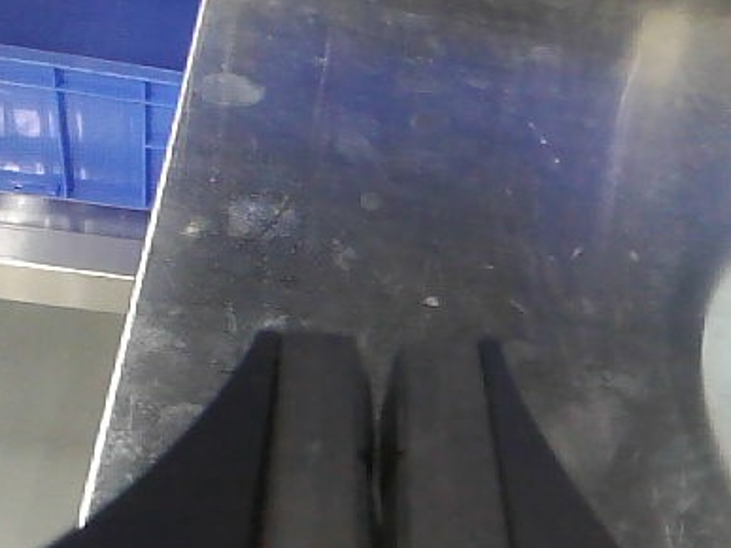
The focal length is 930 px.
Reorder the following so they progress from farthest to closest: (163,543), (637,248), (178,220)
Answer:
1. (637,248)
2. (178,220)
3. (163,543)

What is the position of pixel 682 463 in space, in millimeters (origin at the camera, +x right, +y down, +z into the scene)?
(95, 56, 289)

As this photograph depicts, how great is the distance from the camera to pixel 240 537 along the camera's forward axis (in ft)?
0.256

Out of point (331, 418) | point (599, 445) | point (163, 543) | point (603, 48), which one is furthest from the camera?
point (603, 48)

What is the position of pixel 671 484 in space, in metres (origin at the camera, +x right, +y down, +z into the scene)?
(0.090, 0.061, 0.283)

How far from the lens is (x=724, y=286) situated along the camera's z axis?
1.084ft

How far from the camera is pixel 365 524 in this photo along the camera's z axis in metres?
0.087

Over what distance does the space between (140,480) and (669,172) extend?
1.022 feet

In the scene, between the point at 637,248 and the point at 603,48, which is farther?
the point at 603,48

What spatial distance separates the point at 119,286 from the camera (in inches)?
29.80

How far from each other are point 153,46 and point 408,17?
56.8cm

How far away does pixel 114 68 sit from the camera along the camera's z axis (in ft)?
2.155

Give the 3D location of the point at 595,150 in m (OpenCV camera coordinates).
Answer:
(0.089, -0.048, 0.361)

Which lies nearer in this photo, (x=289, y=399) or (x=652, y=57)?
(x=289, y=399)

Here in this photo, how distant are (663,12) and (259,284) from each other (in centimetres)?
24.0

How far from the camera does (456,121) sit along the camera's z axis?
0.357 m

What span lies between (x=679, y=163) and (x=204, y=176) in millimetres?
183

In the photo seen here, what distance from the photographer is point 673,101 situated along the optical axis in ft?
1.264

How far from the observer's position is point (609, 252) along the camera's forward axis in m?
0.332

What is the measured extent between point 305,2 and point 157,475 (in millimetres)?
322

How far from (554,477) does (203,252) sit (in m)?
0.224

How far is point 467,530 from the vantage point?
0.275 feet

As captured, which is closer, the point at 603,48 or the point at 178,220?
the point at 178,220
